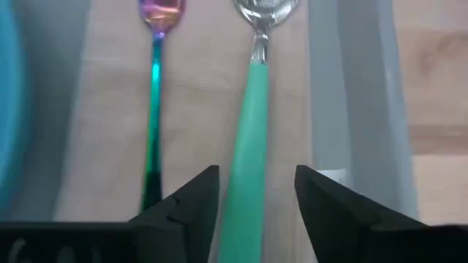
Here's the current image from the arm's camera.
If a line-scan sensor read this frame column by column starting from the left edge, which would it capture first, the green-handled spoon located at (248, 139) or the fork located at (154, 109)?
the fork
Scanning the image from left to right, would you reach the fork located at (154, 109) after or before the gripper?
before
